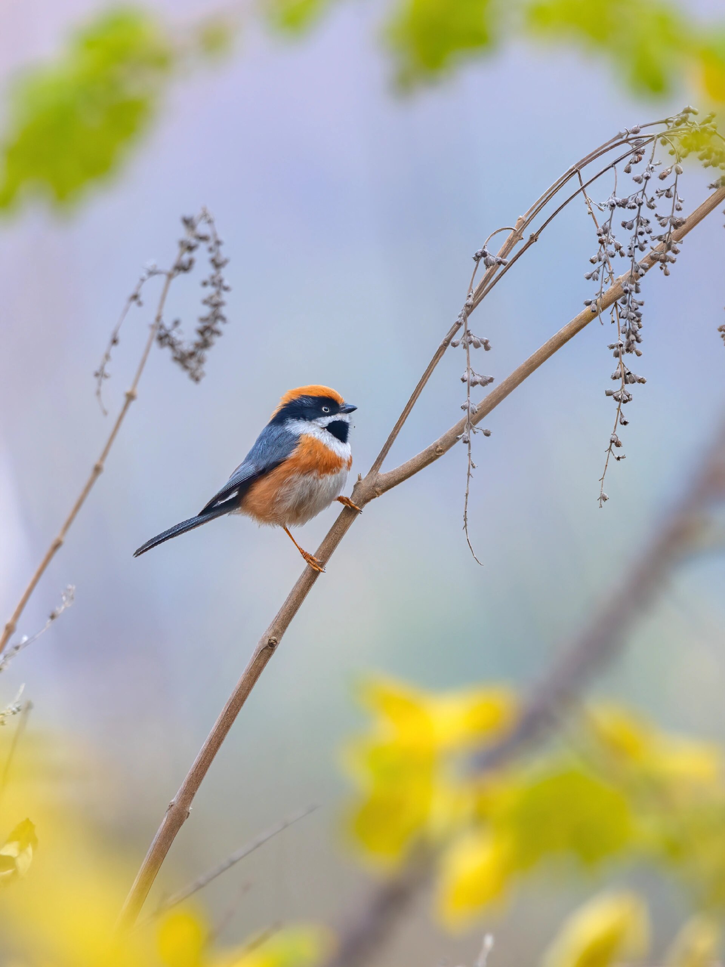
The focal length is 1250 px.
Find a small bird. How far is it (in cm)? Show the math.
Location: (286, 469)
Edge pixels: (133, 556), (356, 407)
Size in the image = √((356 − 133)² + (556 − 407)²) = 268 px
True size ≈ 10.0 cm
Distance from the camera = focal length × true size / size in the image = 1250 × 10.0 / 268 = 46.6 cm
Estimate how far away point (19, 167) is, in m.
0.304
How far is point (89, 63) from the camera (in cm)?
29.8
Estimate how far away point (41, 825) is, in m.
0.206
